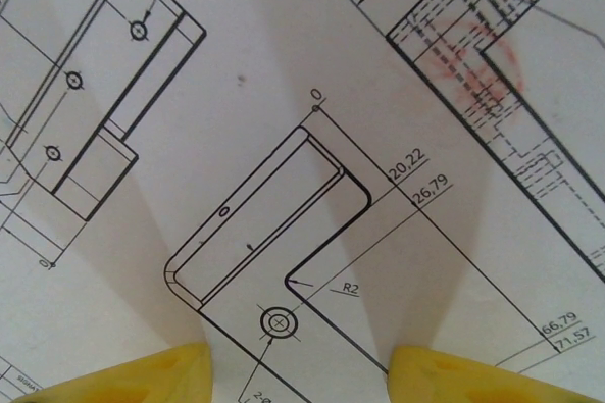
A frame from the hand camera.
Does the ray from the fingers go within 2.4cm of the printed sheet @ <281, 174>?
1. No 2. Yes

1. No

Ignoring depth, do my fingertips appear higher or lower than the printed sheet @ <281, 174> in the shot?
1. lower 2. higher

1. lower

